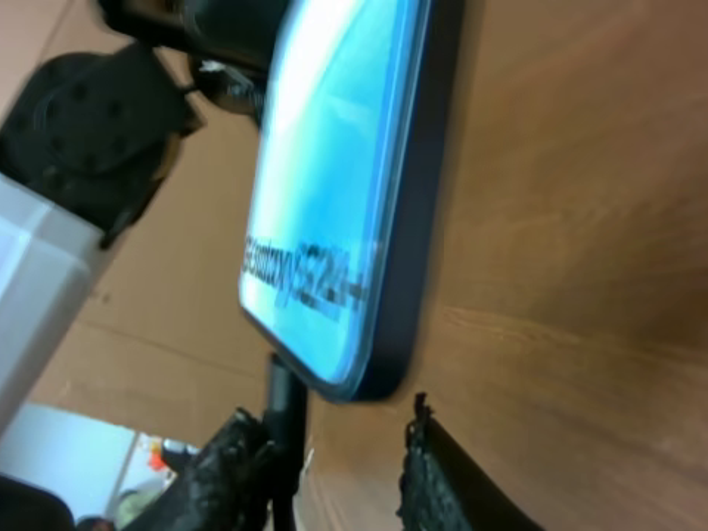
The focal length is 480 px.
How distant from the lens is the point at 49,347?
21.8cm

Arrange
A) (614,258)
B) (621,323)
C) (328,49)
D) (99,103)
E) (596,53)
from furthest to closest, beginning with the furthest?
1. (596,53)
2. (614,258)
3. (621,323)
4. (99,103)
5. (328,49)

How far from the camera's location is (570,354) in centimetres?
43.1

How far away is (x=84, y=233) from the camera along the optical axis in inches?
7.92

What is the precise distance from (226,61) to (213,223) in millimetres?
750

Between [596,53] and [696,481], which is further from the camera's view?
[596,53]

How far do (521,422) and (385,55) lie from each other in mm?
460

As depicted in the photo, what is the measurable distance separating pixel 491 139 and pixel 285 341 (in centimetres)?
69.4

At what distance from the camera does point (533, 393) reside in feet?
1.490

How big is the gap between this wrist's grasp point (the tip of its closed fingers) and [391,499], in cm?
57.8

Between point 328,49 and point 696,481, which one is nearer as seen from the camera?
point 328,49

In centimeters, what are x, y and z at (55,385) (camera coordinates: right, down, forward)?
(-49.7, 20.0, 78.2)

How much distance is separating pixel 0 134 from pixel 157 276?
26.62 inches

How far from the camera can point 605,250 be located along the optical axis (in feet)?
1.432

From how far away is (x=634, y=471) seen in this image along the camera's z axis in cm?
34.1

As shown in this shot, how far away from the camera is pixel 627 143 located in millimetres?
457

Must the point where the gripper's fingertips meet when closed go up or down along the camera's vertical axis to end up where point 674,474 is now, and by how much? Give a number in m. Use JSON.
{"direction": "down", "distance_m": 0.103}

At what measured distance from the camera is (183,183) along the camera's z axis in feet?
2.761

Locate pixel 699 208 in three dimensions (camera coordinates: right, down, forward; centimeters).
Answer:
(26.4, -4.3, 36.6)

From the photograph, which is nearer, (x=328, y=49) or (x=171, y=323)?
(x=328, y=49)

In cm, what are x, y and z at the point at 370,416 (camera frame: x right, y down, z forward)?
(2.6, 23.4, 74.3)

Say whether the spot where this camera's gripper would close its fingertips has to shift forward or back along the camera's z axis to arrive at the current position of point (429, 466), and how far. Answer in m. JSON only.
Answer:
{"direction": "back", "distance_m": 0.020}

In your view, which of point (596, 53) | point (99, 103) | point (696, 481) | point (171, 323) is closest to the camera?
point (99, 103)

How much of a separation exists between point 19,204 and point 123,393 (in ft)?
2.350

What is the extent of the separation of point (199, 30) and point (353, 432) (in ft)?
2.432

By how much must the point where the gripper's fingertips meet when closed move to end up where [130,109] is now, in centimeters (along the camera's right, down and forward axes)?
(-8.8, -9.7, 9.6)

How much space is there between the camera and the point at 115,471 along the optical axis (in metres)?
3.317
